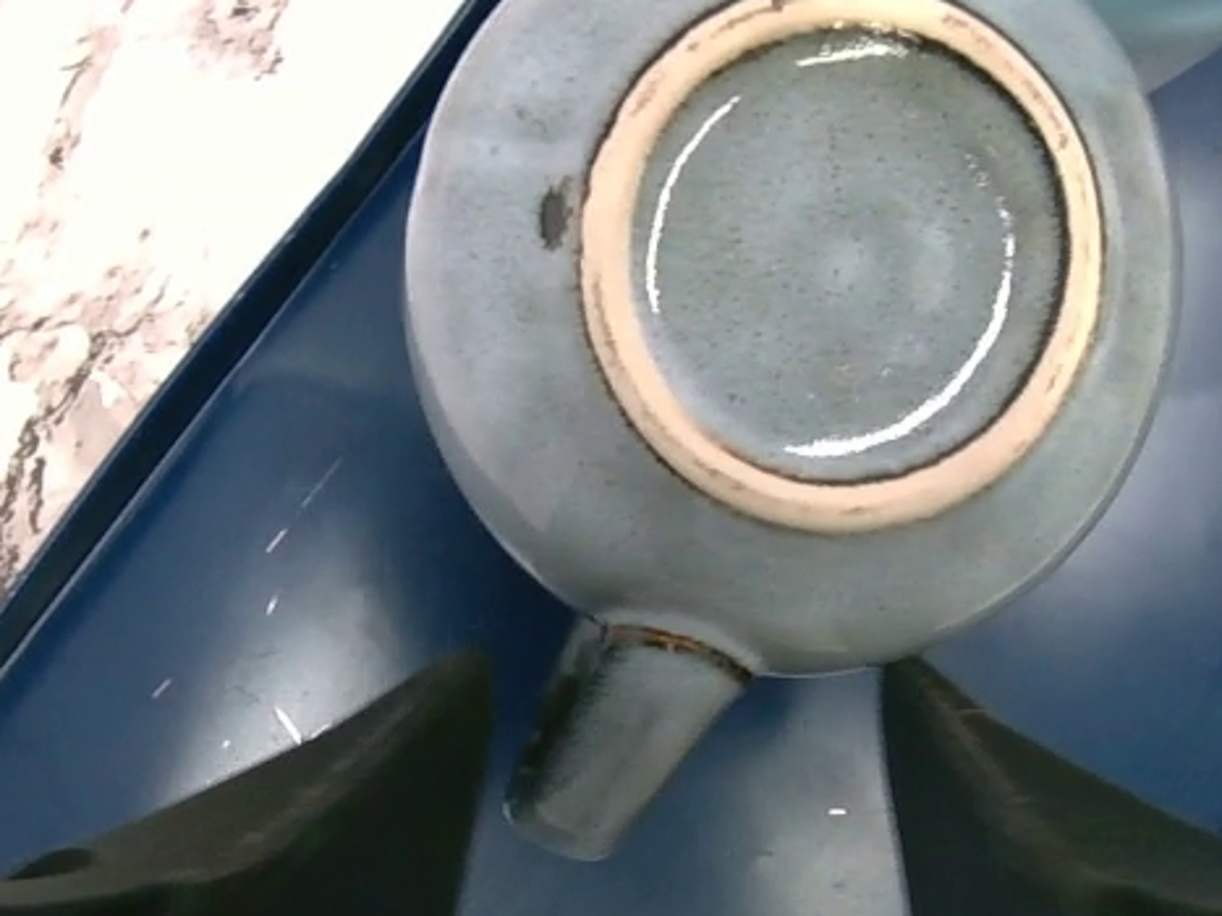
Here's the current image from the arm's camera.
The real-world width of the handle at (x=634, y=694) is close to 19 millimetres.
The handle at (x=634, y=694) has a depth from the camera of 119 millimetres.
